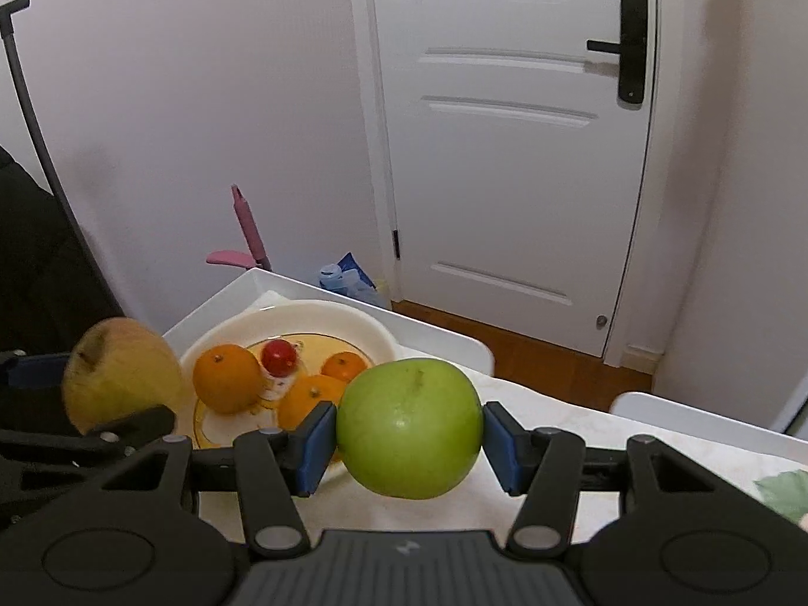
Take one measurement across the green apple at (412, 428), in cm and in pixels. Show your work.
True size ≈ 4.3 cm
Endpoints: (336, 428), (483, 428)
Size in pixels = 483 − 336 = 147 px
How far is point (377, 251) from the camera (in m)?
1.535
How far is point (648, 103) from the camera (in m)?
0.834
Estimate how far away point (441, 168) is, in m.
1.250
